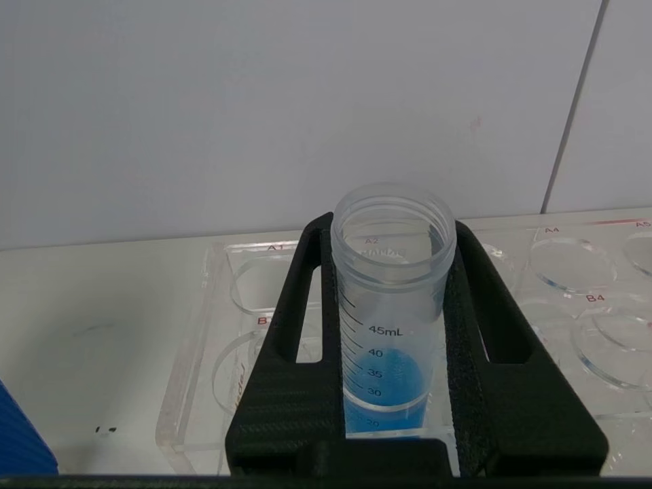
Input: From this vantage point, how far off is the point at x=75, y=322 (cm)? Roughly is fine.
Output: 27 centimetres.
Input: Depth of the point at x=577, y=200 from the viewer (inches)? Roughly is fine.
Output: 11 inches.
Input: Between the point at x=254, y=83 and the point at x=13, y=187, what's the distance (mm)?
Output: 174 millimetres.
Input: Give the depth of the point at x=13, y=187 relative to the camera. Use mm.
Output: 286 millimetres.
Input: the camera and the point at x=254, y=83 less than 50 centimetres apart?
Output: Yes.
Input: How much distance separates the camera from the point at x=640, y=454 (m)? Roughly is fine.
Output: 0.18 metres.
